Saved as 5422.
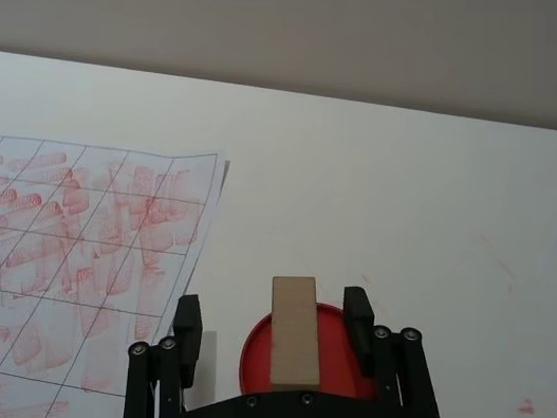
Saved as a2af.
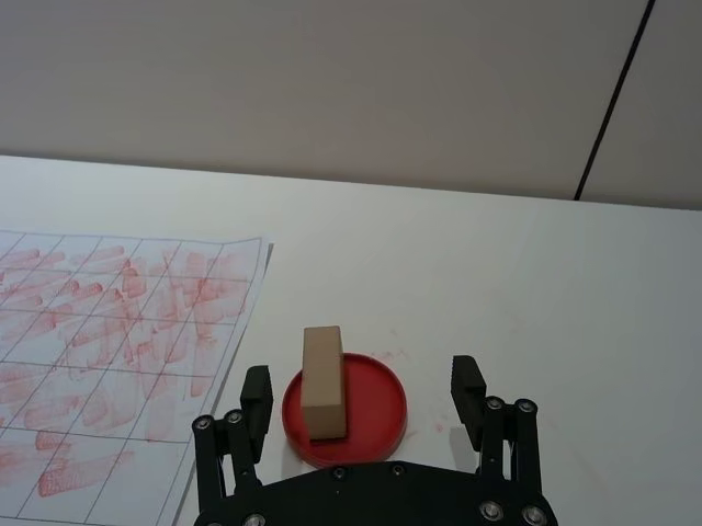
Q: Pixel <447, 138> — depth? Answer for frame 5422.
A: About 285 mm from the camera.
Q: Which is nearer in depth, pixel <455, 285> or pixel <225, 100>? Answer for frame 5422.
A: It looks like pixel <455, 285> is nearer.
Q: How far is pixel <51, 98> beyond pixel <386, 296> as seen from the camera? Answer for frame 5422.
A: Approximately 72 mm.
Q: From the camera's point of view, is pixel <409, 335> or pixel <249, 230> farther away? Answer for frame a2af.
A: Probably pixel <249, 230>.
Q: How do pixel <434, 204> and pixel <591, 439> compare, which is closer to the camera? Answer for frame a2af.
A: pixel <591, 439>
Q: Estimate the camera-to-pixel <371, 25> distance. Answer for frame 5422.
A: I'd say 281 mm.
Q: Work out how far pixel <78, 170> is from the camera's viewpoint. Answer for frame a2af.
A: The camera is 367 mm from pixel <78, 170>.
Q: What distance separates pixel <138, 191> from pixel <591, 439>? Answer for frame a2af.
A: Straight line: 361 mm.
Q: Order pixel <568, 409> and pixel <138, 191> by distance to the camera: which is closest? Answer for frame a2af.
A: Pixel <568, 409>.
